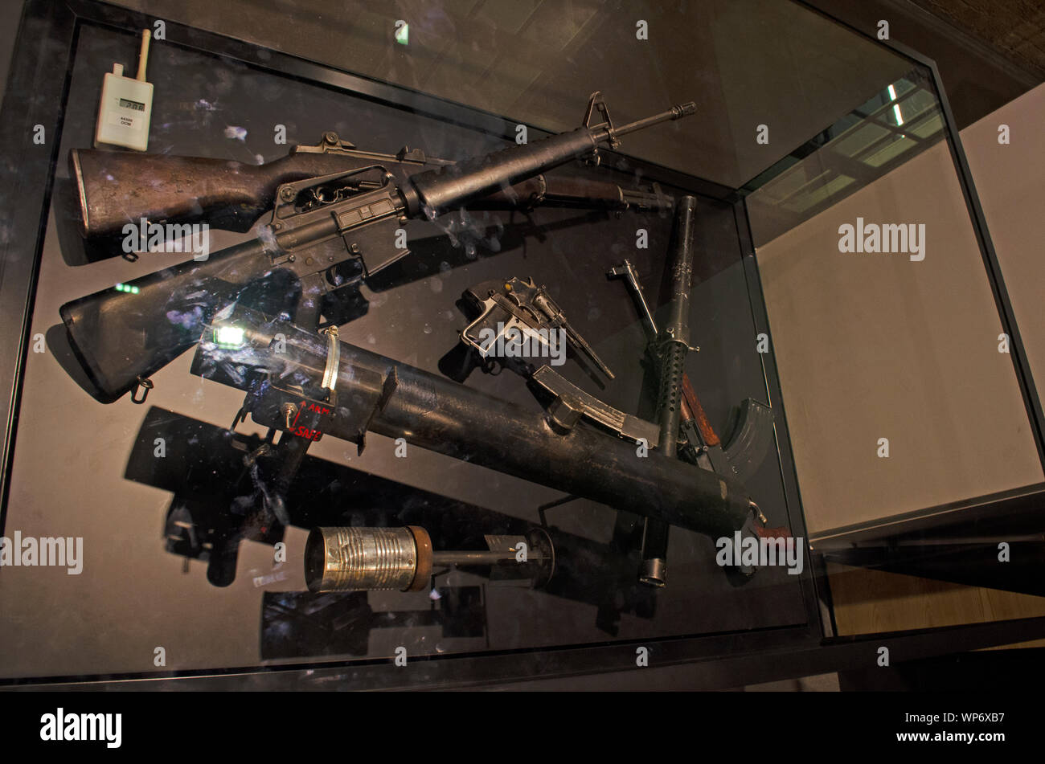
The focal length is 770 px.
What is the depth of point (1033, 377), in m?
1.338
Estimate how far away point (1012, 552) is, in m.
1.453
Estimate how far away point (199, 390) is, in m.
1.095
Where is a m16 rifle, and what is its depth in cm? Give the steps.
Pixel: (301, 250)
Edge pixels: (76, 349), (693, 104)
Size in pixels = sqrt((693 - 76)^2 + (349 - 104)^2) = 664 px
Physical size: about 96.0 cm
Depth = focal length * physical size / size in pixels = 770 * 96.0 / 664 = 111.3 cm
